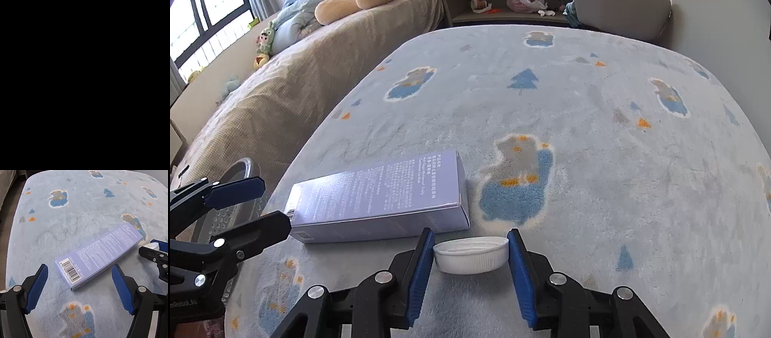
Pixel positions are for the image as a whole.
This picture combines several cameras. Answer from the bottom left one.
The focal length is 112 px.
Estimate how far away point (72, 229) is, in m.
0.222
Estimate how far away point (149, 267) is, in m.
0.179
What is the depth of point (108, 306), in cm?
14.2
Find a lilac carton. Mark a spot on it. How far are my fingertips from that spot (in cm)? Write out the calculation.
Where the fingertips would meet: pixel (79, 269), depth: about 13.1 cm
Lilac carton: pixel (100, 255), depth: about 15.6 cm
Forward = object depth - fingertip depth = 15.6 - 13.1 = 2.5 cm
Right of the fingertips: about 2.9 cm
Down from the fingertips: about -1.4 cm
Straight-line distance = sqrt(forward^2 + right^2 + down^2) = sqrt(2.5^2 + 2.9^2 + (-1.4)^2) = 4.1 cm
